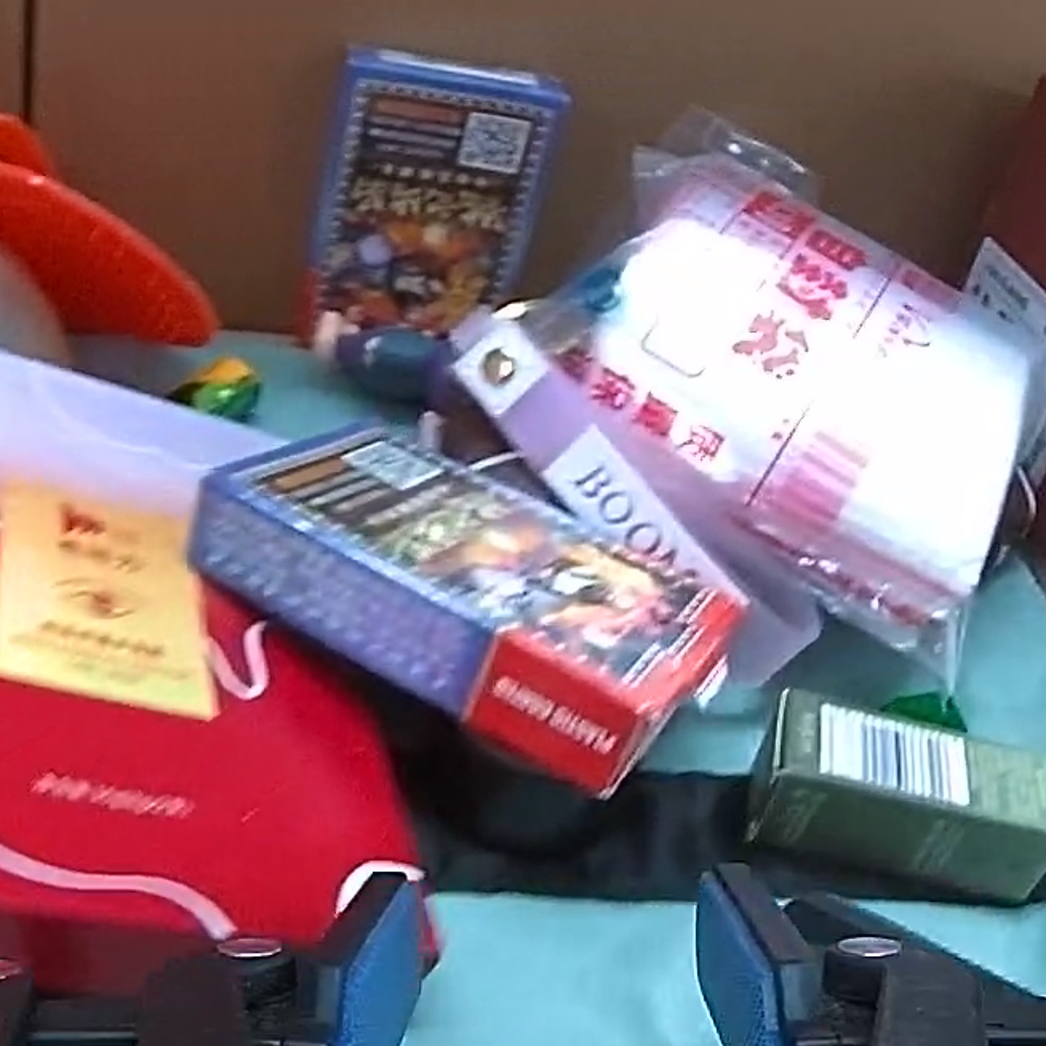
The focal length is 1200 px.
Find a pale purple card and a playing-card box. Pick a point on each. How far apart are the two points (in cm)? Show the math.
Pale purple card: at (613, 501), depth: about 24.5 cm
Playing-card box: at (566, 706), depth: about 19.0 cm
Gap in the image plane: about 3.9 cm
Depth gap = 24.5 - 19.0 = 5.5 cm
Distance = sqrt(gap in the image plane^2 + depth gap^2) = sqrt(3.9^2 + 5.5^2) = 6.7 cm
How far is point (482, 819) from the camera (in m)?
0.211
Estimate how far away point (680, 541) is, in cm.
24.1
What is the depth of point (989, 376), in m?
0.253
